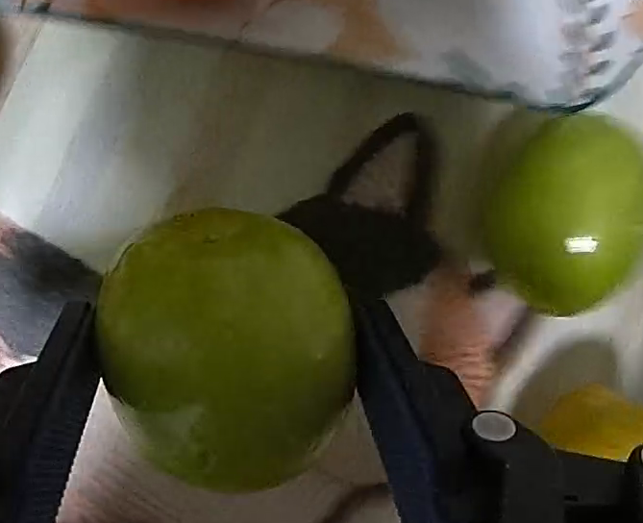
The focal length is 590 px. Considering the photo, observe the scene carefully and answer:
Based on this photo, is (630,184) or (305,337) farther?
(630,184)

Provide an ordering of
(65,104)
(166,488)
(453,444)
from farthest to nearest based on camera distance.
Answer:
(166,488), (65,104), (453,444)

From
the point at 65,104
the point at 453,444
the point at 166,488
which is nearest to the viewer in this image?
the point at 453,444

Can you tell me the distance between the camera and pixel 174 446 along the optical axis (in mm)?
100

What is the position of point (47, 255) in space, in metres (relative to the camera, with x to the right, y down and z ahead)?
(-0.072, 0.000, 0.146)

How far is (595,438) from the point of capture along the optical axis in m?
0.16

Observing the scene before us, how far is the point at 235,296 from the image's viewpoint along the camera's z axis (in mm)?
97

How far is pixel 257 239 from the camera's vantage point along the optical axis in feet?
0.34

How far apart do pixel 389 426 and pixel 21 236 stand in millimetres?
107

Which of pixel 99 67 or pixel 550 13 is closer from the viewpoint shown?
pixel 99 67

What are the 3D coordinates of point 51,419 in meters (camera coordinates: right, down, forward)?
(-0.039, 0.025, 0.081)

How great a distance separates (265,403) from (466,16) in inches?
5.22

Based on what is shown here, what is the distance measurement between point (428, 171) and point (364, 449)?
0.293 feet

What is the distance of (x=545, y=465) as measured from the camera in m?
0.07

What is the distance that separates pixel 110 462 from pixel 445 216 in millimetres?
125

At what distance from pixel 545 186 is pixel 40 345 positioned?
141 millimetres

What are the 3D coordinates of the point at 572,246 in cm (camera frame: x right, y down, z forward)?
(6.5, -0.2, 14.4)

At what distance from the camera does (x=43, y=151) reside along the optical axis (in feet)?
0.47

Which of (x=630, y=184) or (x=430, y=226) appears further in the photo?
(x=430, y=226)

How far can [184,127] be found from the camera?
154mm

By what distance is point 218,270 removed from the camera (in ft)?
0.32

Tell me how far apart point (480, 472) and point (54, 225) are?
0.12 metres

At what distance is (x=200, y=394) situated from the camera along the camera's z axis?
95 millimetres
